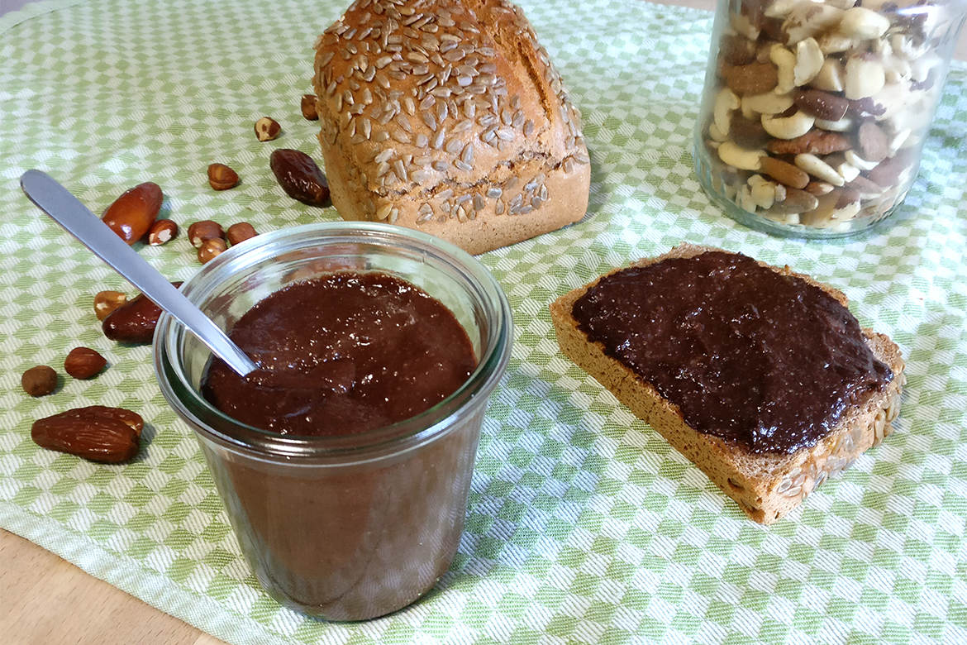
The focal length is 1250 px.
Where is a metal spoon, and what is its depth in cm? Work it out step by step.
Location: (129, 265)
Edge pixels: (24, 174), (252, 370)
Apparent span = √((252 − 24)² + (370 − 174)²) = 301 px
Actual span ≈ 7.2 cm
Distance from the camera = focal length × actual span / apparent span = 1250 × 7.2 / 301 = 29.9 cm
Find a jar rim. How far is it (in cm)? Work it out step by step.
Location: (350, 442)
Edge pixels: (155, 370), (512, 323)
Apparent span = √((512 − 155)² + (370 − 323)²) = 360 px
Actual span ≈ 8.9 cm
Distance from the camera = focal length × actual span / apparent span = 1250 × 8.9 / 360 = 30.9 cm
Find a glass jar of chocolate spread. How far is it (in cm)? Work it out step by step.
Location: (331, 474)
Edge pixels: (337, 224), (349, 619)
Apparent span = √((349 − 337)² + (619 − 224)²) = 395 px
Actual span ≈ 10.3 cm
Distance from the camera = focal length × actual span / apparent span = 1250 × 10.3 / 395 = 32.6 cm
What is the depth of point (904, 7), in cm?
43.7
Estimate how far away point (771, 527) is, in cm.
38.8
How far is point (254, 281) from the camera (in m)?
0.346
